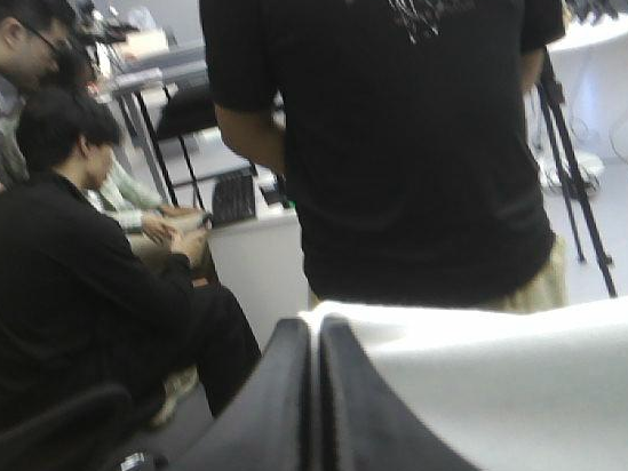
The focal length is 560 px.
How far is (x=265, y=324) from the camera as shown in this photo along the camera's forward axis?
1998mm

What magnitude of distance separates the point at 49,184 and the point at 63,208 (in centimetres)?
13.8

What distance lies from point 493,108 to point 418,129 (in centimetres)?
10.8

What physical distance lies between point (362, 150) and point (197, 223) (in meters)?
1.277

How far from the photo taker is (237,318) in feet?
5.545

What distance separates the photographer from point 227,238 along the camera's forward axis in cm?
189.6

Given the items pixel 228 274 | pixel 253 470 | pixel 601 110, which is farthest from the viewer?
pixel 601 110

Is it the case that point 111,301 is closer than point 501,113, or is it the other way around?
point 501,113

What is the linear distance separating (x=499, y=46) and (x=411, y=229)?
266mm

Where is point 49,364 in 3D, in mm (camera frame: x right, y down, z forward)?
(-588, 286, 1282)

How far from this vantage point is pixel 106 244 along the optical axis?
127.6 centimetres

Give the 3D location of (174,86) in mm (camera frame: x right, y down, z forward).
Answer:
(-609, -653, 2446)

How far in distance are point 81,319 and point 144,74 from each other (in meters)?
1.390

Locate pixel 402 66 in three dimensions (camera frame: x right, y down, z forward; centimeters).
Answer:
(10.9, -20.9, 69.2)

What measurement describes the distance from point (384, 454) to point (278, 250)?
1846 mm

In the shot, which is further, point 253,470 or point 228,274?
point 228,274

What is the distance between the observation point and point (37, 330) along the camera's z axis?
1.256 meters

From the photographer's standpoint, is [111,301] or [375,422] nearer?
[375,422]

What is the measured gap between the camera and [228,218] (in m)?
1.924

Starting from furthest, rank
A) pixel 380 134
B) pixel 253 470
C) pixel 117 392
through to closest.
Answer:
pixel 117 392
pixel 380 134
pixel 253 470

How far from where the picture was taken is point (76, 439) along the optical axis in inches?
48.72

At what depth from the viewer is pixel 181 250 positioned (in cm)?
180.0

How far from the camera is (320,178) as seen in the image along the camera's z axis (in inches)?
31.27
